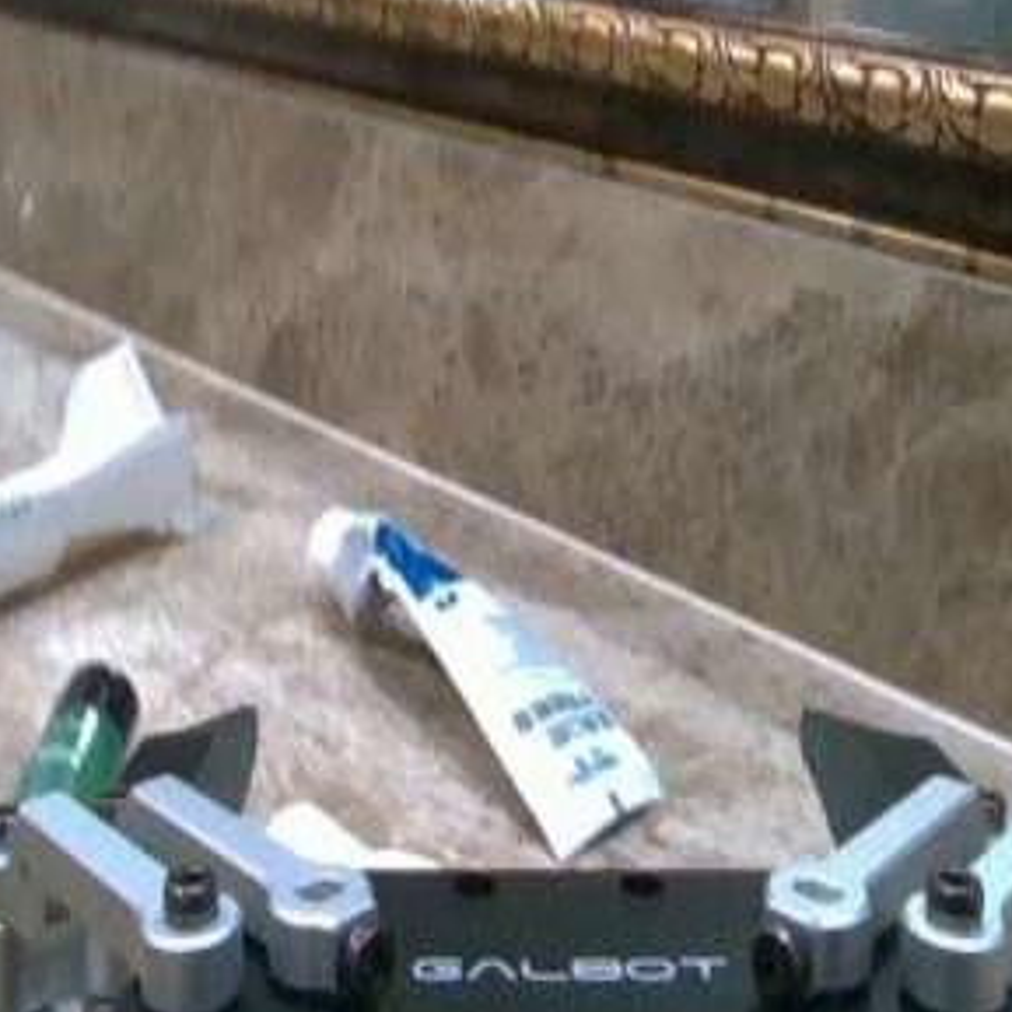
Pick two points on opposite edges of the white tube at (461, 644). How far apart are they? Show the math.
Actual size ≈ 13.8 cm
Edge pixels: (343, 508), (619, 825)
Size in the image = √((619 - 343)² + (825 - 508)²) = 420 px
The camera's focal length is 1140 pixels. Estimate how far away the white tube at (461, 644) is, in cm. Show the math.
Depth = focal length · actual size / size in the image = 1140 · 13.8 / 420 = 37.5 cm
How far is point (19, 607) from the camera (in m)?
0.425
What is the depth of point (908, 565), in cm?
41.8
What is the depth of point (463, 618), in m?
0.386
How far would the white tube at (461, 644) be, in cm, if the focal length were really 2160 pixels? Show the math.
Depth = focal length · actual size / size in the image = 2160 · 13.8 / 420 = 71.0 cm
